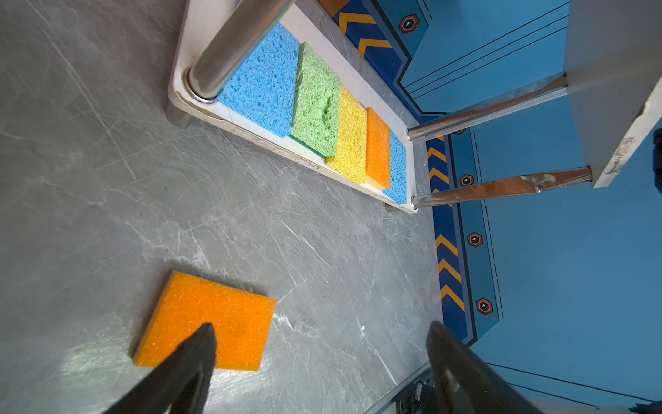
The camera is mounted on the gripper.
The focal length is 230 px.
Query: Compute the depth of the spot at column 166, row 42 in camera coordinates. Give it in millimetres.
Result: 243 millimetres
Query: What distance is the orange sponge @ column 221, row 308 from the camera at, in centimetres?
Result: 22.8 centimetres
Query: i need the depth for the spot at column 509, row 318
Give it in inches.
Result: 27.4 inches
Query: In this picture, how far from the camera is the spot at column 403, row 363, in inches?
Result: 20.4 inches
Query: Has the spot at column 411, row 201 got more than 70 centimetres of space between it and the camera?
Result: No
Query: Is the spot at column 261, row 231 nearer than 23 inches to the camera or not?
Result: Yes
